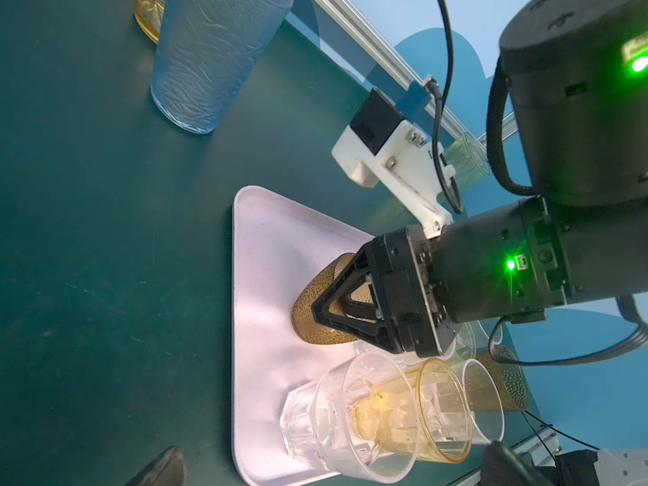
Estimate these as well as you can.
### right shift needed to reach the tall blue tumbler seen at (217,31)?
Nope

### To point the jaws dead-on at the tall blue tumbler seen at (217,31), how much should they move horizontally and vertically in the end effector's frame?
Move 3.2 in left and 5.7 in up.

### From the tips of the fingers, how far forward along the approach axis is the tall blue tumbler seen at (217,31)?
It's 8.3 in.

